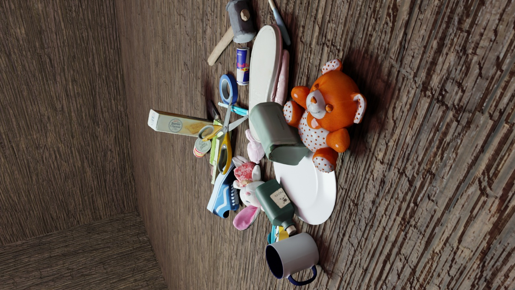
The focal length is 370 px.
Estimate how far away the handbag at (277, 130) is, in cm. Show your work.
Opposite edges: (260, 103), (296, 165)
Real span across the line of sight ≈ 14.8 cm
Span in pixels = √((296 - 260)² + (165 - 103)²) = 72 px
Distance = focal length · real span / span in pixels = 370 · 14.8 / 72 = 76.1 cm
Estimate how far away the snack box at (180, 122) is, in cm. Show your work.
Opposite edges: (149, 112), (213, 124)
Real span across the line of sight ≈ 21.7 cm
Span in pixels = √((213 - 149)² + (124 - 112)²) = 65 px
Distance = focal length · real span / span in pixels = 370 · 21.7 / 65 = 123.5 cm
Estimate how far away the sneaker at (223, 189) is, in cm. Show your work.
Opposite edges: (232, 161), (215, 214)
Real span across the line of sight ≈ 18.0 cm
Span in pixels = √((232 - 215)² + (214 - 161)²) = 56 px
Distance = focal length · real span / span in pixels = 370 · 18.0 / 56 = 118.9 cm
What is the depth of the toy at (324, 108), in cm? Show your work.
Opposite edges: (291, 90), (337, 160)
Real span across the line of sight ≈ 14.6 cm
Span in pixels = √((337 - 291)² + (160 - 90)²) = 84 px
Distance = focal length · real span / span in pixels = 370 · 14.6 / 84 = 64.3 cm
